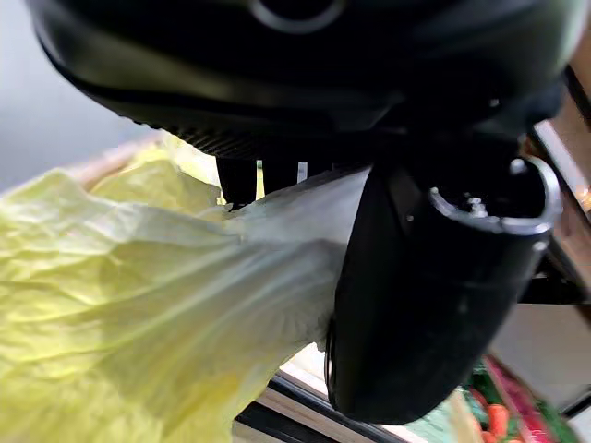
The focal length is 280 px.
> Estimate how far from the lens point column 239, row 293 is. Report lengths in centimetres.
approximately 12.0 centimetres
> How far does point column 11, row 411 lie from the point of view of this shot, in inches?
approximately 4.3 inches
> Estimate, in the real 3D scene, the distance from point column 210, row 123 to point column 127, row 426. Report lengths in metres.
approximately 0.138 metres
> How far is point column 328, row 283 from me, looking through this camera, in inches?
approximately 4.4 inches
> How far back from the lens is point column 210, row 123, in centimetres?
approximately 6.1 centimetres
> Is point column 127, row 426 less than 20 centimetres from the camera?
yes
